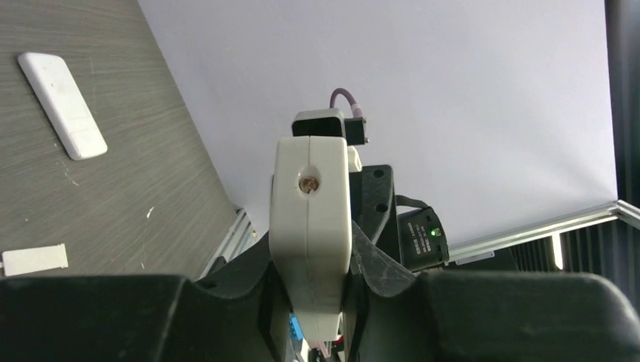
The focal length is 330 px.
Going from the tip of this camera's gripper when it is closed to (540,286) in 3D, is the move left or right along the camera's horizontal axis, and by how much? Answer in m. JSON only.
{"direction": "right", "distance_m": 0.026}

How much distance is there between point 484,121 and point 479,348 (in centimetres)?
84.6

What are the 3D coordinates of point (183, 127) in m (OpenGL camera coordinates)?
(-0.296, 0.117, -0.702)

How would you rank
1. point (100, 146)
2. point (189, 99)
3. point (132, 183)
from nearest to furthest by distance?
point (100, 146)
point (132, 183)
point (189, 99)

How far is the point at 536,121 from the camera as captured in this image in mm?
766

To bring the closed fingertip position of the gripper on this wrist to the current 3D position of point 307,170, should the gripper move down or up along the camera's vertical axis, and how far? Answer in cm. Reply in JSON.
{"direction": "up", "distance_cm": 2.1}

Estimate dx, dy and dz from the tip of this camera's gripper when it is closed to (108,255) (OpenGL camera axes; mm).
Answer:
(-271, -77, -269)

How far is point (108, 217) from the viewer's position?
436mm

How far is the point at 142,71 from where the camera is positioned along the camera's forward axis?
2.020ft

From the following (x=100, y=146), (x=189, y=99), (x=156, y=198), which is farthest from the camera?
(x=189, y=99)

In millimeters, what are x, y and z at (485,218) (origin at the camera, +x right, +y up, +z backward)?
(439, -97, -860)

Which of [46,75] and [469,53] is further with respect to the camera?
[469,53]

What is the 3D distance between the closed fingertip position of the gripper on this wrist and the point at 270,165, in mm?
679

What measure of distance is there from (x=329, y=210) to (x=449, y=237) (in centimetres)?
88.5

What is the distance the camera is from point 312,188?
0.279 feet

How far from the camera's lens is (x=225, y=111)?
76.7 centimetres

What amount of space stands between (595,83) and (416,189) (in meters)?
0.462

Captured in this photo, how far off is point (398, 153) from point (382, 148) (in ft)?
0.138

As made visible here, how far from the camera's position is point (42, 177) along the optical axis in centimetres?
36.5

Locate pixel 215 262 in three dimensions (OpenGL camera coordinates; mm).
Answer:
(-211, -162, -656)

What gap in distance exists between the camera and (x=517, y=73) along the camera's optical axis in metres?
0.730

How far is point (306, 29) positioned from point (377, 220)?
620 millimetres

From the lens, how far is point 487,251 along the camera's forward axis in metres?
0.892

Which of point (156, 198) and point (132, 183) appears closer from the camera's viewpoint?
point (132, 183)

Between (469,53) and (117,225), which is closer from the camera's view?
(117,225)

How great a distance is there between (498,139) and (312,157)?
829mm

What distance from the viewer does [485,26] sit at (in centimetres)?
69.7
